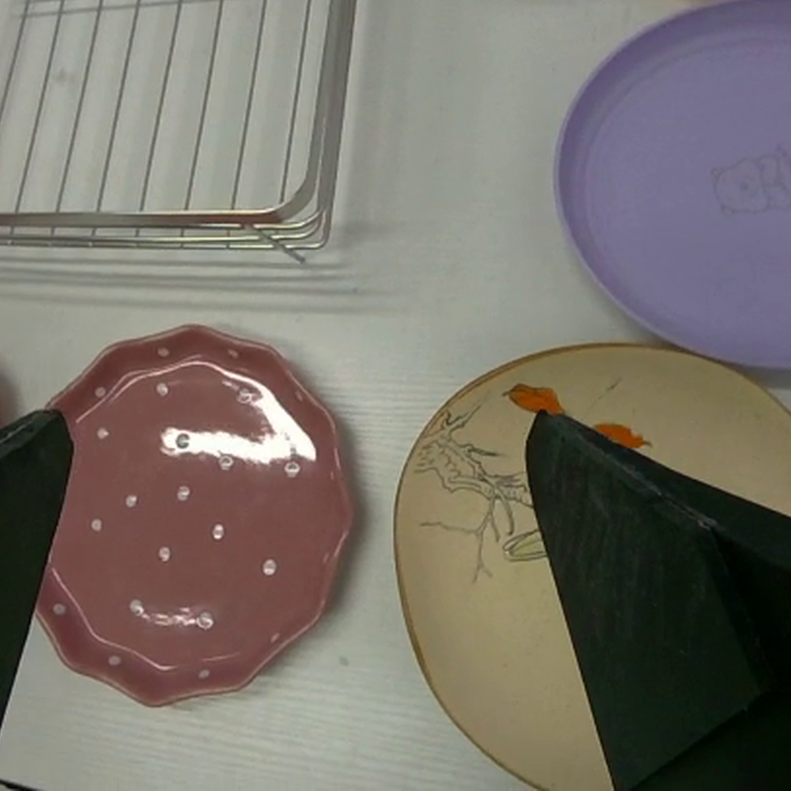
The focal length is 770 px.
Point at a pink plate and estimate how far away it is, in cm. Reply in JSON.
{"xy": [207, 519], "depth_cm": 41.8}
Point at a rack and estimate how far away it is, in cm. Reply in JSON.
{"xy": [137, 41], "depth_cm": 52.7}
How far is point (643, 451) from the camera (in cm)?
36.5
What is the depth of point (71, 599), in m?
0.423
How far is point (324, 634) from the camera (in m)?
0.387
